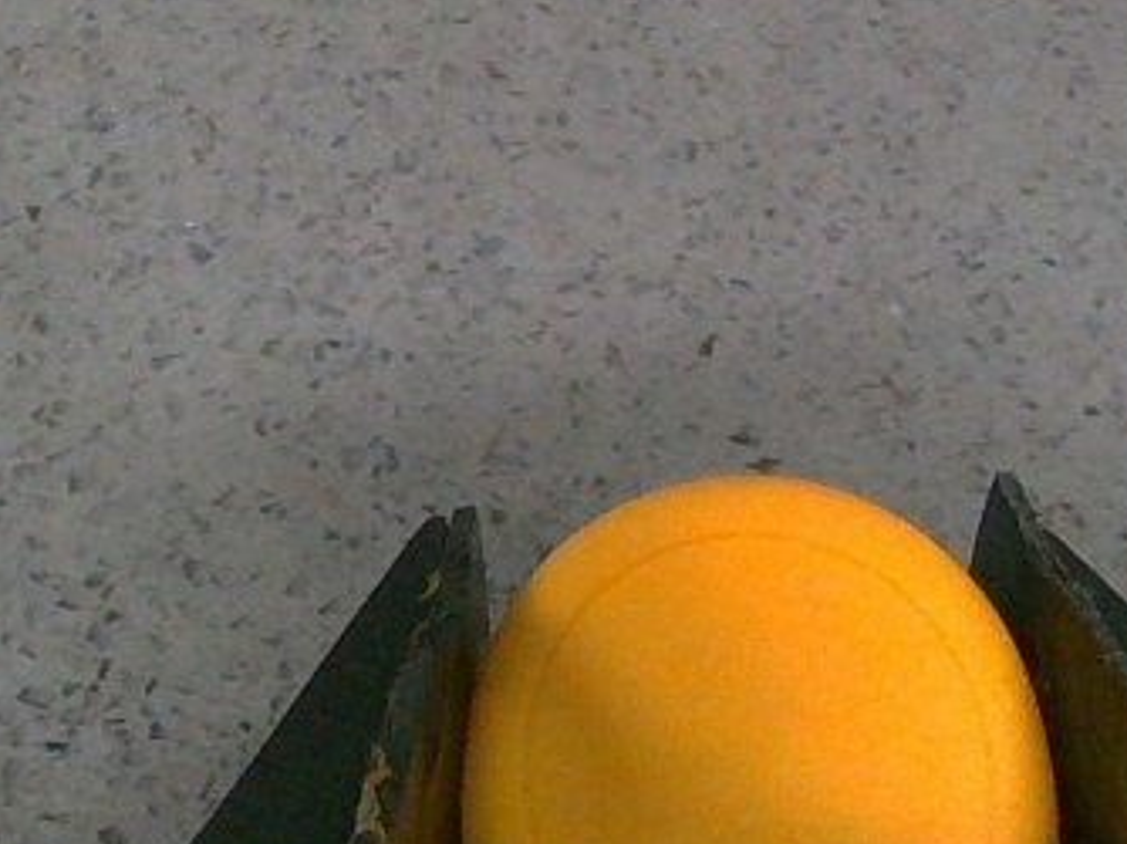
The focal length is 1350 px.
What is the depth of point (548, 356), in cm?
17.6
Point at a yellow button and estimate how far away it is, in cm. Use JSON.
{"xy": [760, 788], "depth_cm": 7.6}
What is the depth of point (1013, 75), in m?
0.211
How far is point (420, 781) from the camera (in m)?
0.073
